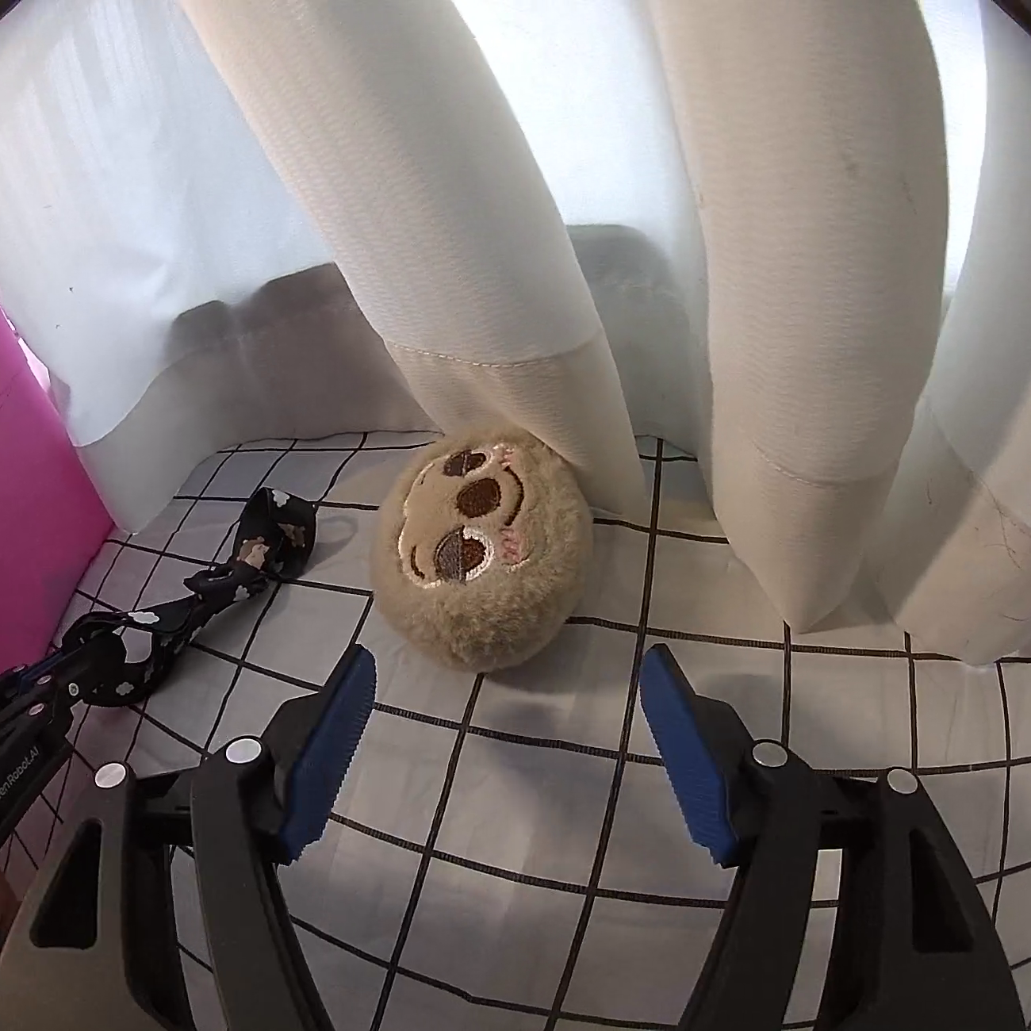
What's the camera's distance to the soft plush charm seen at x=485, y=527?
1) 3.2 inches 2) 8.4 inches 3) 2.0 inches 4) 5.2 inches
4

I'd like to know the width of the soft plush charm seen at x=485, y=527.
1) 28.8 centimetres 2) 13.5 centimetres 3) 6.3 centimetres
3

